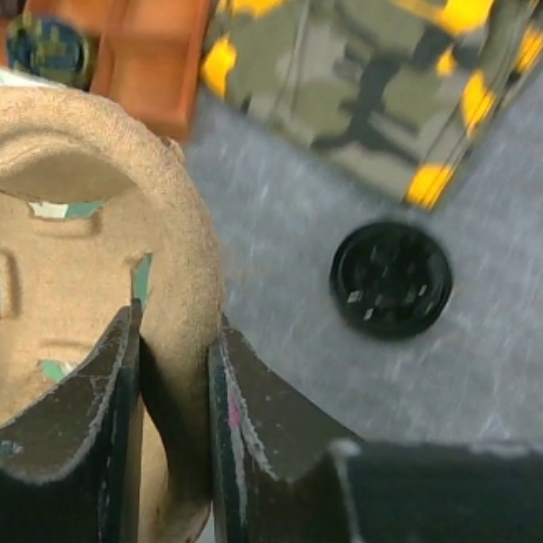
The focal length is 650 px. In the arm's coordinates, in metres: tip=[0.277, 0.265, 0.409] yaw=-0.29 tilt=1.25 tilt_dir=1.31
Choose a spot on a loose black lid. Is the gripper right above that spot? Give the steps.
Loose black lid: pixel (392, 281)
Going straight down, the gripper lands at: (176, 321)
Offset right in the image ≈ 0.134 m
Offset up in the image ≈ 0.118 m
Image right, in the arm's axes = (cos(yaw), sin(yaw)) = (cos(-0.29), sin(-0.29)) = (0.958, -0.286)
Image up, in the arm's axes = (-sin(yaw), cos(yaw)) = (0.286, 0.958)
Move = offset right · image right + offset up · image up = 0.134 · (0.958, -0.286) + 0.118 · (0.286, 0.958) = (0.162, 0.075) m
New position = tip + move = (0.277, 0.265) + (0.162, 0.075) = (0.439, 0.340) m
Distance to move = √(0.162² + 0.075²) = 0.179 m
Lined up (within 0.02 m)? 0.179 ≥ 0.02, so no
